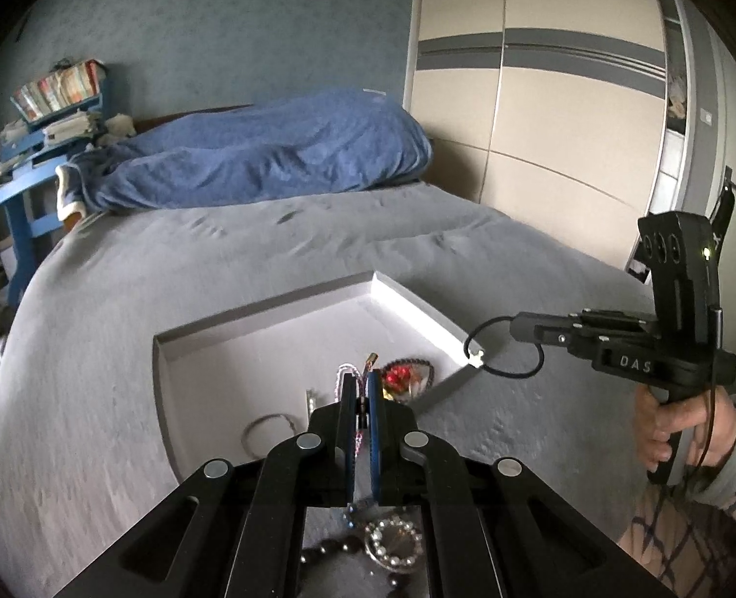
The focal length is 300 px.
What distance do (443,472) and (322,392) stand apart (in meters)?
0.221

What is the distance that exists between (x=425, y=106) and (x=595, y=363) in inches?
81.43

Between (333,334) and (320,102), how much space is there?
1.168 meters

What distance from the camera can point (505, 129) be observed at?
1.247 metres

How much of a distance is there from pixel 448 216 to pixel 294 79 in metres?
1.416

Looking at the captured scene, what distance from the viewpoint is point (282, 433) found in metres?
0.224

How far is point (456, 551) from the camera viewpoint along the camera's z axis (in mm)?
37

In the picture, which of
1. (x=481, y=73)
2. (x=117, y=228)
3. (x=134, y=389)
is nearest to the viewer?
(x=134, y=389)

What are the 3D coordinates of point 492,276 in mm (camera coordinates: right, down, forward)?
(220, -41, 501)

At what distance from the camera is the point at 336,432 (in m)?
0.082

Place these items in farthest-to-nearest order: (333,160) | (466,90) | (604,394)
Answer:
(466,90) > (333,160) > (604,394)

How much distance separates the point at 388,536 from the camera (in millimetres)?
158

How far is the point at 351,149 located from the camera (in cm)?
97.1

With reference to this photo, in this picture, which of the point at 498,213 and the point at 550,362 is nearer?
the point at 550,362

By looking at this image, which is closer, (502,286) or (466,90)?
(502,286)

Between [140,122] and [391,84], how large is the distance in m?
1.616

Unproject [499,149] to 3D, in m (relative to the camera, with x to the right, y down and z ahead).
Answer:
(0.687, -0.789, 1.327)

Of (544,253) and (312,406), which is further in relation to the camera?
(544,253)

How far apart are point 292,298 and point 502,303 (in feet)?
1.002

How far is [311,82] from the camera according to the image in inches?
57.73

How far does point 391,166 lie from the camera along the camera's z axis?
98.7 cm

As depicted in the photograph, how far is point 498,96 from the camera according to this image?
47.35 inches

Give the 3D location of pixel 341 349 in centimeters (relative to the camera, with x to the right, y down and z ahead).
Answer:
(-2.9, 5.4, 32.0)
